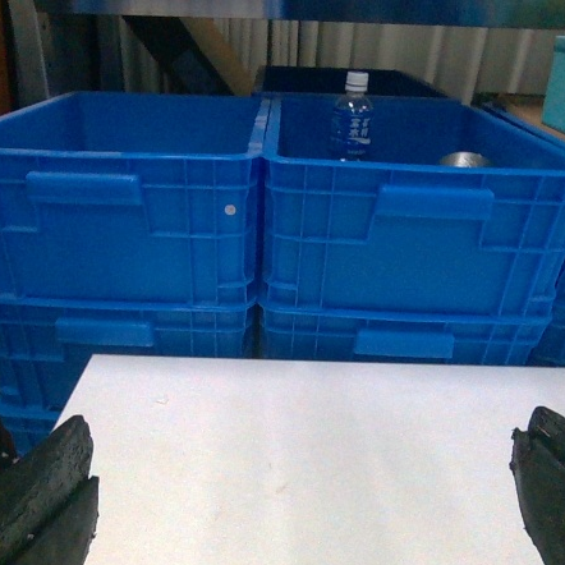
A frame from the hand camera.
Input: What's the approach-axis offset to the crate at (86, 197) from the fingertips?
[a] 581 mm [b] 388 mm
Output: [b] 388 mm
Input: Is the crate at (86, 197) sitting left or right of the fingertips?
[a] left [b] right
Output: [a] left
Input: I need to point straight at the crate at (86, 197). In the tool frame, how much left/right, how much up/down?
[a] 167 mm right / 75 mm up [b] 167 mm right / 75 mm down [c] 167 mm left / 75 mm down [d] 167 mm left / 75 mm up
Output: [c] 167 mm left / 75 mm down
